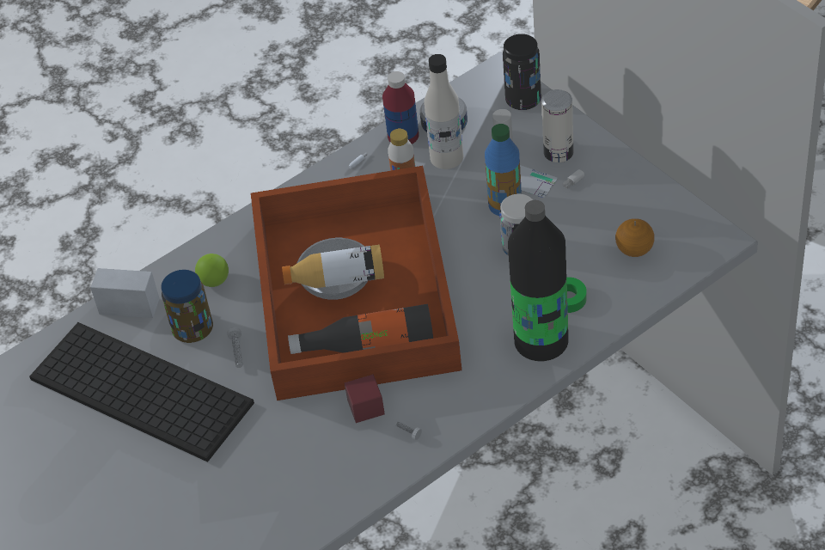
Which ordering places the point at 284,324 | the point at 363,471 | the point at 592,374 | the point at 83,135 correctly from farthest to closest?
1. the point at 83,135
2. the point at 592,374
3. the point at 284,324
4. the point at 363,471

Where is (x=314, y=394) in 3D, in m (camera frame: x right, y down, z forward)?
(-0.156, 0.190, 2.862)

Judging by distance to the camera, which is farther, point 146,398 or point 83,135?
point 83,135

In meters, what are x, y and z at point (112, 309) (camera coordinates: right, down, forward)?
(-0.504, 0.058, 3.001)

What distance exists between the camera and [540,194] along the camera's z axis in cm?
311.5

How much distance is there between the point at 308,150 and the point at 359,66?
317 mm

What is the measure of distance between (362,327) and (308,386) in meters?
0.128

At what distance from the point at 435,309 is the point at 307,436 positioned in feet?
1.047

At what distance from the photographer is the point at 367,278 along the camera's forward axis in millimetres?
2933

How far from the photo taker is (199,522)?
2.716 meters

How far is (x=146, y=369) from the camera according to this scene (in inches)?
114.40

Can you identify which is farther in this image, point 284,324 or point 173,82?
point 173,82

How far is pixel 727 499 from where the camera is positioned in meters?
3.560

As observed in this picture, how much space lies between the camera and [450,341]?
9.234 feet

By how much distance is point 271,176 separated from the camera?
14.044 ft

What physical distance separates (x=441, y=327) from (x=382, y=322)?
0.367 ft

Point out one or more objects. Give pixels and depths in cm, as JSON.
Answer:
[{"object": "plug", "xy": [573, 179], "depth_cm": 311.5}]

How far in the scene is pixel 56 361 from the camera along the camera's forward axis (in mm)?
2933
